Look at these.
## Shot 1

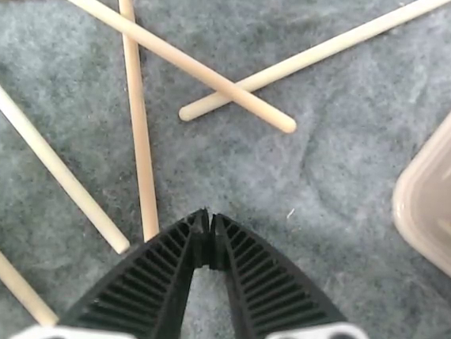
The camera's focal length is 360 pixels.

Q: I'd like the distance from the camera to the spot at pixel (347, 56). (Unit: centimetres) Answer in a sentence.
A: That's 14.0 cm.
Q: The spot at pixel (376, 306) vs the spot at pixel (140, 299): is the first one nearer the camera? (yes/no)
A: No.
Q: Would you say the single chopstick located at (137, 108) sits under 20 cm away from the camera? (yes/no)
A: Yes.
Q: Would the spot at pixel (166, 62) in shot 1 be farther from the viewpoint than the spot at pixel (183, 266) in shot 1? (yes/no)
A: Yes.
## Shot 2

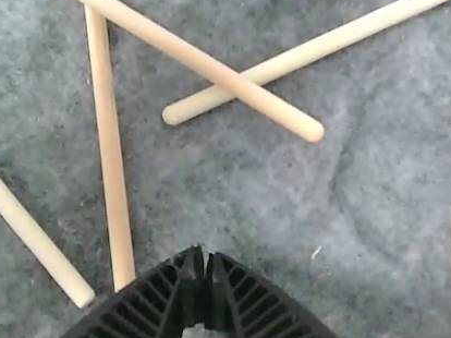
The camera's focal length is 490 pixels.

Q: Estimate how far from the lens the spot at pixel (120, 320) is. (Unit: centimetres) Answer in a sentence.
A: The camera is 9.8 cm from the spot at pixel (120, 320).
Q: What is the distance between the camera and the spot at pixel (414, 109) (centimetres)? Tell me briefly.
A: 13.8 cm from the camera.
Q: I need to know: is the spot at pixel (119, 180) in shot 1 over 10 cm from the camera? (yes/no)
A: Yes.
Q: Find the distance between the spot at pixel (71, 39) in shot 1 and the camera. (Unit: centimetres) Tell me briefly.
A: Depth: 14.9 cm.
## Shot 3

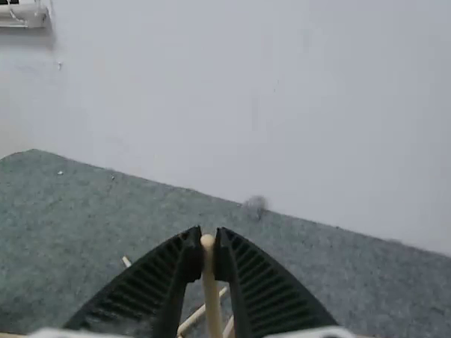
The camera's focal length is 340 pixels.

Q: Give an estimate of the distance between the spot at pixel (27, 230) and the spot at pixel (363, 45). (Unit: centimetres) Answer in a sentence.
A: They're about 48.1 cm apart.
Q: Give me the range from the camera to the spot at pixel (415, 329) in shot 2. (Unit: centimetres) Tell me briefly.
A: Looks like 12.8 cm.
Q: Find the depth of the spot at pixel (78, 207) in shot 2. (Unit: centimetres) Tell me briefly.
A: 14.0 cm, roughly.
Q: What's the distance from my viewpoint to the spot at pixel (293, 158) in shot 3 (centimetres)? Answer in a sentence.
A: The camera is 46.1 cm from the spot at pixel (293, 158) in shot 3.
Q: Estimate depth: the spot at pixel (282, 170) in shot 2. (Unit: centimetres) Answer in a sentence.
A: It's roughly 13.8 cm from the lens.
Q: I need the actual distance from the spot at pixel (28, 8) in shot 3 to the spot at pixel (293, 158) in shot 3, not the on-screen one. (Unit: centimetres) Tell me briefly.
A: ~43.5 cm
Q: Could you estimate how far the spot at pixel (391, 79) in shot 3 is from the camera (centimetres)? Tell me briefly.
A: Around 37.0 cm.
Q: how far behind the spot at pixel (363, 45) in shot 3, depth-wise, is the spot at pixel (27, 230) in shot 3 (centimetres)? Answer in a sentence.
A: The spot at pixel (27, 230) in shot 3 is 9.9 cm farther back.
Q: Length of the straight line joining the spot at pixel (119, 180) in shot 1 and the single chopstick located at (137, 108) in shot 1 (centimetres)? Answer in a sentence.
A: I get 2.9 cm.
